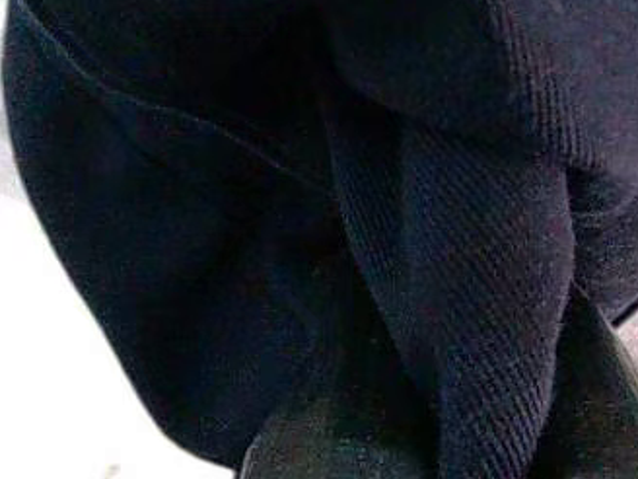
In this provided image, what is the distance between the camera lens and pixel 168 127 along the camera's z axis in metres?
0.092

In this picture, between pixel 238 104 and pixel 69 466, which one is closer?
pixel 238 104

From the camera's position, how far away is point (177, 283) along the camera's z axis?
11.3 centimetres

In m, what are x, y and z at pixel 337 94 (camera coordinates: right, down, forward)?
(0.002, -0.012, 0.067)

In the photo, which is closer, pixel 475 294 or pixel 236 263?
pixel 475 294

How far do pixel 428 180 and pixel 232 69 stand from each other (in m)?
0.023

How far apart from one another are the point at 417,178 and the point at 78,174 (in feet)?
0.201

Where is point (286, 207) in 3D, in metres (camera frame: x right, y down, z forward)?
(-0.004, -0.004, 0.099)

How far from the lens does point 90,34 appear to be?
6.9cm

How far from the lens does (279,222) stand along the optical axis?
0.102 m

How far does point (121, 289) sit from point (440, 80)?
2.72 inches

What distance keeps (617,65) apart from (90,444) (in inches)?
32.40

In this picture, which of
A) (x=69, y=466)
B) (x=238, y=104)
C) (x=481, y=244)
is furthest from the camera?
(x=69, y=466)

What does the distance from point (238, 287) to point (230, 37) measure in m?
0.051

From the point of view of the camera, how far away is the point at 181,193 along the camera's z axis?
0.346ft

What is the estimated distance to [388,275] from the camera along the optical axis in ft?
0.213

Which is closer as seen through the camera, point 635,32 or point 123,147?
point 635,32

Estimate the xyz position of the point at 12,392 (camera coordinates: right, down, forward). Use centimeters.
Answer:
(-31.6, 15.8, 84.5)

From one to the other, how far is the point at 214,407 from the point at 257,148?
4.8cm

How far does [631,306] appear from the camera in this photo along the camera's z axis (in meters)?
0.101

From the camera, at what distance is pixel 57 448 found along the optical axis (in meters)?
0.811

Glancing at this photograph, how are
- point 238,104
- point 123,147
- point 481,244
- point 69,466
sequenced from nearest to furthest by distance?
point 481,244 < point 238,104 < point 123,147 < point 69,466

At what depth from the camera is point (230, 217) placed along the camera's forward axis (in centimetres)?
10.6
